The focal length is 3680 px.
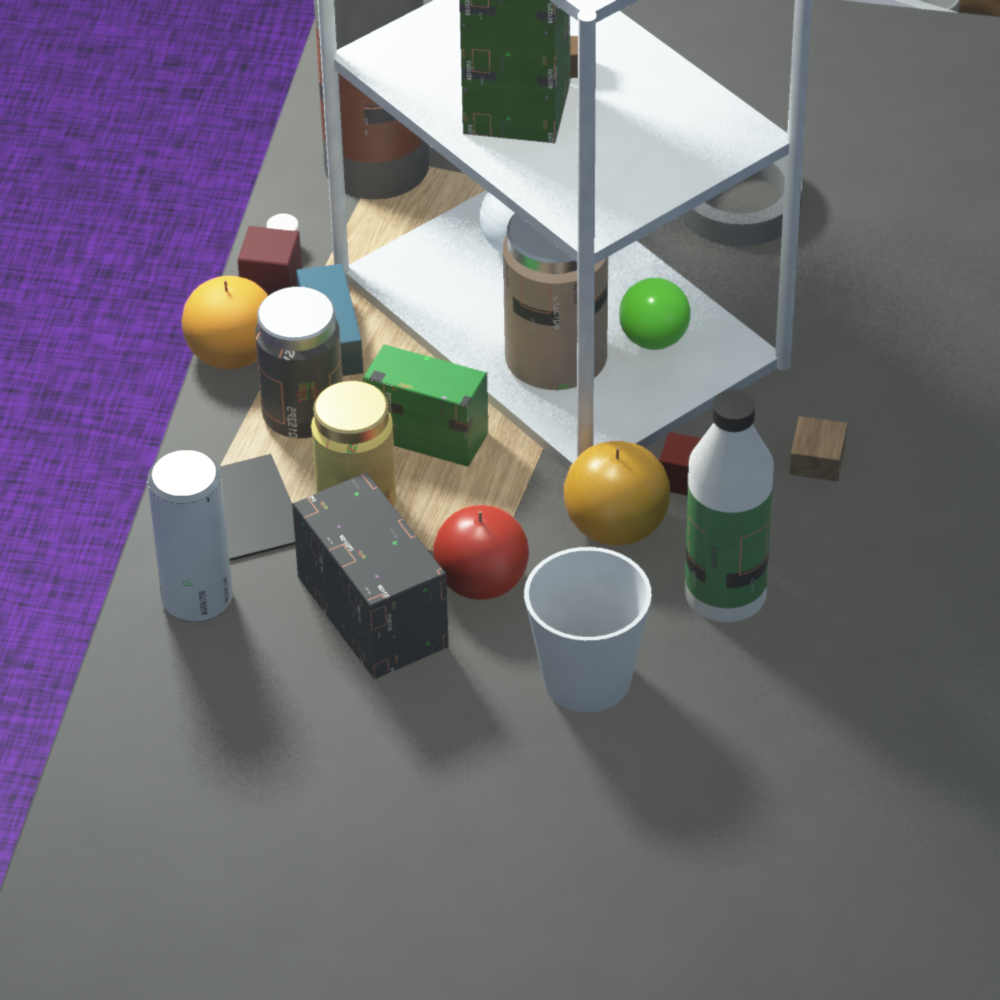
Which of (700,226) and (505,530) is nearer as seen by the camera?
(505,530)

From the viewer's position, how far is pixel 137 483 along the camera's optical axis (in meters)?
3.863

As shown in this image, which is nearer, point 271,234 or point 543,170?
point 543,170

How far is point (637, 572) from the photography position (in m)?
2.628

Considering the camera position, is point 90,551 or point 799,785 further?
point 90,551

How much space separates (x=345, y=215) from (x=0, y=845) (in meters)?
0.889

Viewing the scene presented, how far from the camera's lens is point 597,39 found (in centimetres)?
282.6

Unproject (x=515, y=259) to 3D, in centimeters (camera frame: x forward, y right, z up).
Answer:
(279.3, 1.2, 18.3)

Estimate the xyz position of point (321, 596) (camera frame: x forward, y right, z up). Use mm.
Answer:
(2718, -132, -71)

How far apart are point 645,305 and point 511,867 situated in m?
0.521

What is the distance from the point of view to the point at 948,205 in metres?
3.037

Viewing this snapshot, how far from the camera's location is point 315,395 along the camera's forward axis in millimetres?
2818

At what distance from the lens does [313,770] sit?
262.2 cm

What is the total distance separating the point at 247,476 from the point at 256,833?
0.349 m

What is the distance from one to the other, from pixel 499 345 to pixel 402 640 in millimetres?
337

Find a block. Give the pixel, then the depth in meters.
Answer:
[270, 258], 2.940 meters

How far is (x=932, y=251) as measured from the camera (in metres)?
2.998

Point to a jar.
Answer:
(353, 437)

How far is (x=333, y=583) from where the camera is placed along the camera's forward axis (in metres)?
2.680
